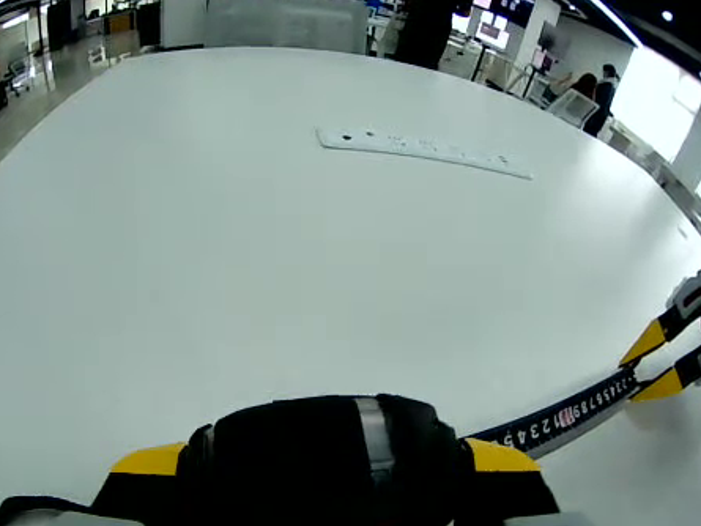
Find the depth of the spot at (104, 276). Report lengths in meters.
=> 0.177 meters
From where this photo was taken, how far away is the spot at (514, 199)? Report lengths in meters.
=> 0.350 meters
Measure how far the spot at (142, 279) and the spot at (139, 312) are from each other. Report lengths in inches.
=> 1.0 inches
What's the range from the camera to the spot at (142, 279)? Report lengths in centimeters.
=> 18.1 centimeters
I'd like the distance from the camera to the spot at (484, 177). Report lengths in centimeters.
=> 37.1 centimeters
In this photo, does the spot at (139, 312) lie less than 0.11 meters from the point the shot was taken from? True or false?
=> false
